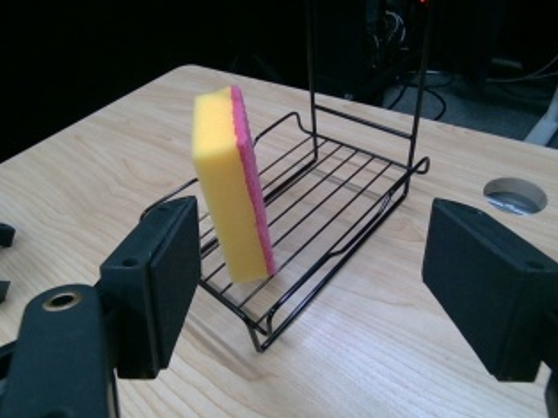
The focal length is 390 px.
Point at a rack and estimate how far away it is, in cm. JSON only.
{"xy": [336, 187], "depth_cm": 37.9}
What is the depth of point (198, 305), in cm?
30.0
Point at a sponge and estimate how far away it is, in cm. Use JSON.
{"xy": [223, 155], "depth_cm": 19.3}
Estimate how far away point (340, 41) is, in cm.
141.2
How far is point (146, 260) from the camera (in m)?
0.07
